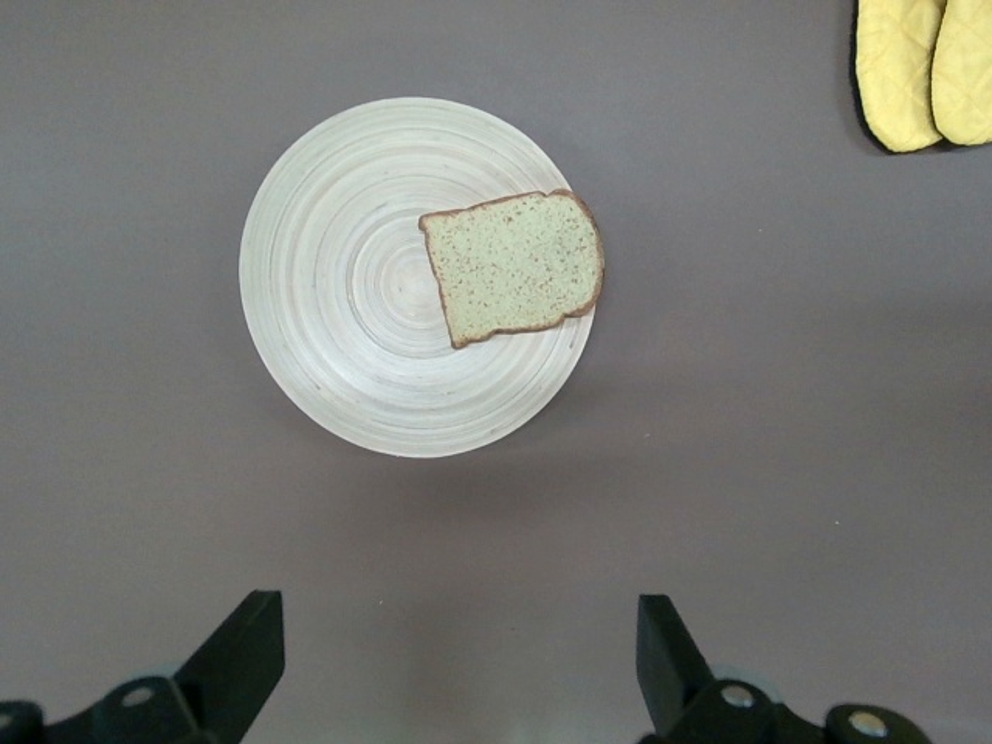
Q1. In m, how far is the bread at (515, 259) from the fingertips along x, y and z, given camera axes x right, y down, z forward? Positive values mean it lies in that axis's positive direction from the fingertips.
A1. 0.022, -0.160, 0.328

